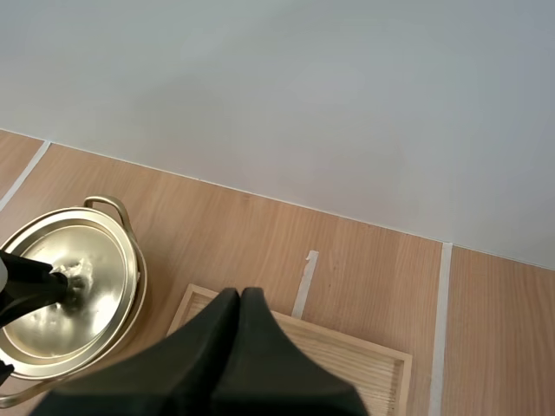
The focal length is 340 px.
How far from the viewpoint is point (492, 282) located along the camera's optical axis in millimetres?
409

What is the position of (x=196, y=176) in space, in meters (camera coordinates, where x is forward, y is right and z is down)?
(0.488, -0.121, -0.051)

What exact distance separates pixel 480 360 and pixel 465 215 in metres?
0.16

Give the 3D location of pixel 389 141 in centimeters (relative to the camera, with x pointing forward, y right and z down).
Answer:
(30.5, 10.0, -6.4)

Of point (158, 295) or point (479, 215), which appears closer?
point (479, 215)

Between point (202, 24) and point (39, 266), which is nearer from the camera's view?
point (202, 24)

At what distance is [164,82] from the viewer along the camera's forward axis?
326mm

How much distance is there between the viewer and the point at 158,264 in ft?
1.43

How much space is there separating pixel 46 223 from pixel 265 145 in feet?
0.86

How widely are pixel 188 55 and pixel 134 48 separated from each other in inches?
2.13

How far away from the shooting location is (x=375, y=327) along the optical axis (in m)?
0.39

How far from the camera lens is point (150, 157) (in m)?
0.48

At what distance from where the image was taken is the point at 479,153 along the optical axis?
28.5cm

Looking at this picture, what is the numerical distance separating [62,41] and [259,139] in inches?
8.19

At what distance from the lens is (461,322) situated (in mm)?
388

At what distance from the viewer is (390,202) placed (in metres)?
0.39

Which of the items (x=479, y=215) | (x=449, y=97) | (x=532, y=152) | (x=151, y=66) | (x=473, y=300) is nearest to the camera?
(x=449, y=97)

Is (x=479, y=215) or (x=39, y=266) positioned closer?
(x=39, y=266)

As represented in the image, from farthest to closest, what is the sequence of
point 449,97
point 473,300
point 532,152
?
1. point 473,300
2. point 532,152
3. point 449,97

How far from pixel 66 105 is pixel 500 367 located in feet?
1.97

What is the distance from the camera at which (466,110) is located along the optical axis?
0.822ft

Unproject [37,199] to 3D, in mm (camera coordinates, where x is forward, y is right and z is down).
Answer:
(483, -351, -17)

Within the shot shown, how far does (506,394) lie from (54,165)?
66.2cm
